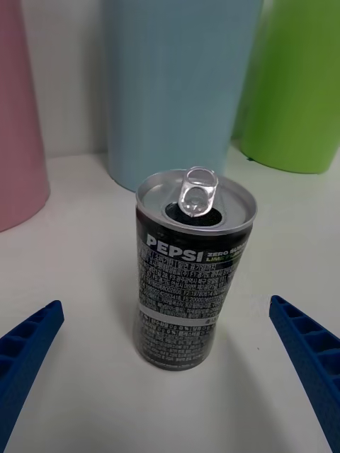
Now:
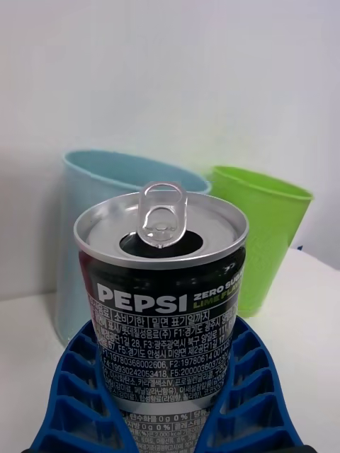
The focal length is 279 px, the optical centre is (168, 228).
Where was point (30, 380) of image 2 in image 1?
[92, 206]
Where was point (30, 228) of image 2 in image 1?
[73, 72]
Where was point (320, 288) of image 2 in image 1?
out of view
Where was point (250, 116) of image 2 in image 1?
out of view
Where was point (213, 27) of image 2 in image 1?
out of view
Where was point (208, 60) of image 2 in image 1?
out of view
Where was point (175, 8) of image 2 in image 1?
out of view
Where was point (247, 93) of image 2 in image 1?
out of view
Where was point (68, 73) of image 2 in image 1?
out of view
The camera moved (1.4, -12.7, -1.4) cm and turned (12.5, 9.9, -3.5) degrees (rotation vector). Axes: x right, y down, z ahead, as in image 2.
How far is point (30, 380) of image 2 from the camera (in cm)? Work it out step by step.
Same point in image 1: (92, 206)
Lens distortion: small
Corrected for the turn = (92, 206) rotated by (-12.5, -9.9, 3.5) degrees = (36, 261)
Disparity in y = 261 - 380 = -119 px
Pixels from centre = 261 - 228 = 33 px
Depth = (focal length × move down - pixels from centre × move ahead) / disparity = (279 × (-12.7) - 33 × (-1.4)) / (-119) = (-3543.3 - (-46.2)) / (-119) = -3497.1 / (-119) = 29.4 cm
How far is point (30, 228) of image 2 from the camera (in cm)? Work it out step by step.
Same point in image 1: (73, 72)
Lens distortion: small
Corrected for the turn = (73, 72) rotated by (-12.5, -9.9, 3.5) degrees = (36, 130)
Disparity in y = 130 - 228 = -98 px
Pixels from centre = 130 - 228 = -98 px
Depth = (focal length × move down - pixels from centre × move ahead) / disparity = (279 × (-12.7) - (-98) × (-1.4)) / (-98) = (-3543.3 - 137.2) / (-98) = -3680.5 / (-98) = 37.6 cm
